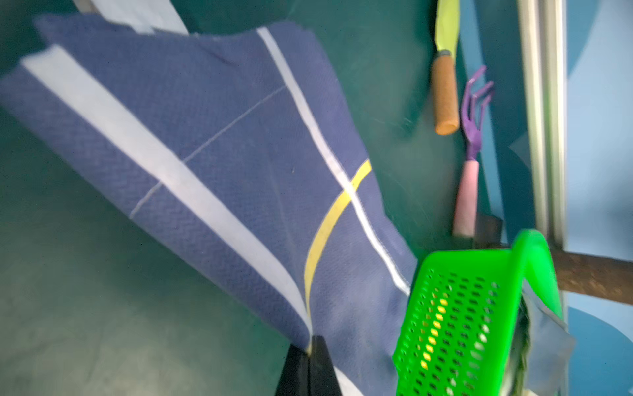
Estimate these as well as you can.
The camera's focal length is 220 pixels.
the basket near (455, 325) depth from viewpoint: 18.7cm
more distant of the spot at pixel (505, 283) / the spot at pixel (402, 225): The spot at pixel (402, 225)
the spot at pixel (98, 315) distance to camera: 10.1cm
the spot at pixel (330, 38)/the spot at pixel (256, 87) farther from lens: The spot at pixel (330, 38)
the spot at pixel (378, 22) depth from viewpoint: 19.4cm
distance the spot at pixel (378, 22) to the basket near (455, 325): 25.3cm
